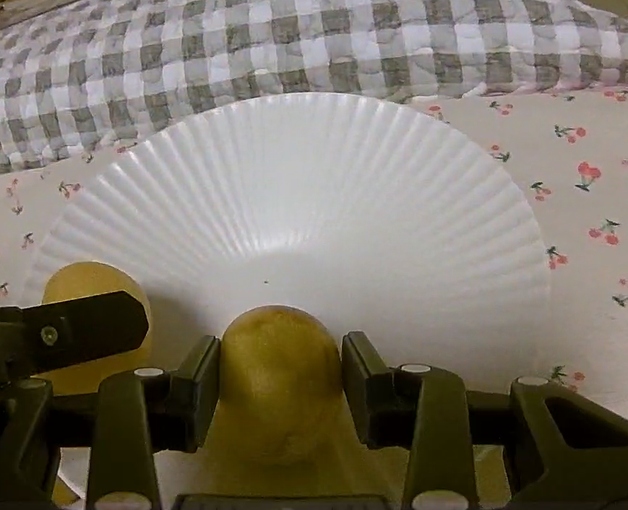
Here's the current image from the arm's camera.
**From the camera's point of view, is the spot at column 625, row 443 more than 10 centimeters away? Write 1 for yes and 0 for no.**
0

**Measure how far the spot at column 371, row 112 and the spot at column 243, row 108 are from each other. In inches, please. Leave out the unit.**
2.6

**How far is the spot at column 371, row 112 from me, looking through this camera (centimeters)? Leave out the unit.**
24.9

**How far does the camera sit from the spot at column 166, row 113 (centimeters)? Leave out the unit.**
33.5

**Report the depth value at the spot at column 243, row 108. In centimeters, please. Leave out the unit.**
26.9

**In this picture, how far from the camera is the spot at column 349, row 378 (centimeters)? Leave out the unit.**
12.6

